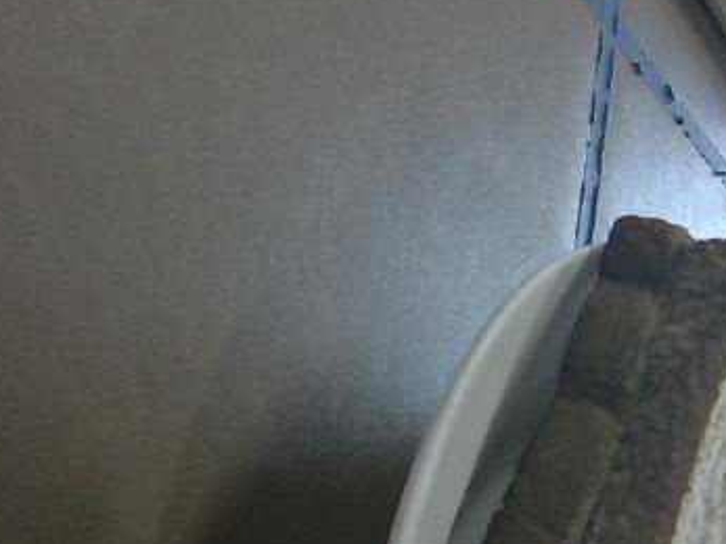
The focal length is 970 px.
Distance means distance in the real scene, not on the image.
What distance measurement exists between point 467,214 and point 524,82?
4.7 cm

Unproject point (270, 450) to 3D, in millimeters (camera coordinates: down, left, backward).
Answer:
(31, 16, -167)

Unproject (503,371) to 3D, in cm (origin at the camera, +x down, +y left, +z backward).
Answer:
(1.5, -2.2, -15.1)

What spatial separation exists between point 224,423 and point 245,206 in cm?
3.7

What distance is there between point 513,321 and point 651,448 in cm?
2.9

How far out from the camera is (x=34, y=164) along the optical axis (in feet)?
0.449

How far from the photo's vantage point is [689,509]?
5.73 inches

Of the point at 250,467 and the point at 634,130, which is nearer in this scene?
the point at 250,467

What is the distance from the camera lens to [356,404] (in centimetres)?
18.5

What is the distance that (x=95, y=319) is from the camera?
0.142 m

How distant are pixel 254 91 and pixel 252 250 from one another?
29 millimetres

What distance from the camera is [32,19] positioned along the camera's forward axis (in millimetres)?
139

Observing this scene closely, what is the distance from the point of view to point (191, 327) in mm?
156

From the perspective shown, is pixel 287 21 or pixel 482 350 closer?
pixel 482 350

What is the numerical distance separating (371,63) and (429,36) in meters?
0.025

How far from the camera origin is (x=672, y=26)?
333mm

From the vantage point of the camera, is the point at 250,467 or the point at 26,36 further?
the point at 250,467

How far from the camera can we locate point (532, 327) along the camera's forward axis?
15.9 cm

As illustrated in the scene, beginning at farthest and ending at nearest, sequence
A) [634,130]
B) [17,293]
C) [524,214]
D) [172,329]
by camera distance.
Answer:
[634,130], [524,214], [172,329], [17,293]

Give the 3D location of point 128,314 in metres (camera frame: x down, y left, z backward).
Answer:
(0.007, 0.036, -0.147)

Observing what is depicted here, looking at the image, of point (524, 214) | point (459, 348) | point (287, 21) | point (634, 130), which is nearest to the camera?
point (287, 21)

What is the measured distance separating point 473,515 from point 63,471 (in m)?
0.062

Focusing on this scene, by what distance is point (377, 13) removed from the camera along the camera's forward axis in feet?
0.666
